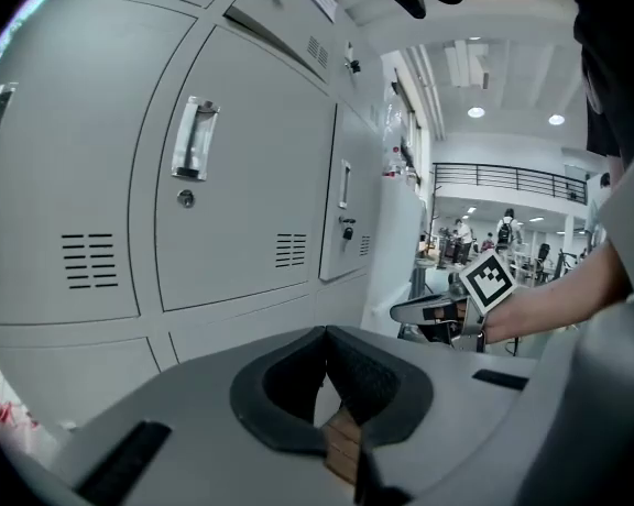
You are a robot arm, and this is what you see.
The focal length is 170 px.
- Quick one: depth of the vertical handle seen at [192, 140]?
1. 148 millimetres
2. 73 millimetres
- 1
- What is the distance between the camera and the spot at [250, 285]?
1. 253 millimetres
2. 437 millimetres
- 1
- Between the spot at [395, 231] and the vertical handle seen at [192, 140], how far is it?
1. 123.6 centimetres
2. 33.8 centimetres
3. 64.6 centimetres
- 3
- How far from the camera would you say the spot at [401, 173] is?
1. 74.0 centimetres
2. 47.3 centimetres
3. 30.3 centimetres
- 1
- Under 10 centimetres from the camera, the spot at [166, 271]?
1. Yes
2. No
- 2
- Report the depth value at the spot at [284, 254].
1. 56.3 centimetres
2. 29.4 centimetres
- 2
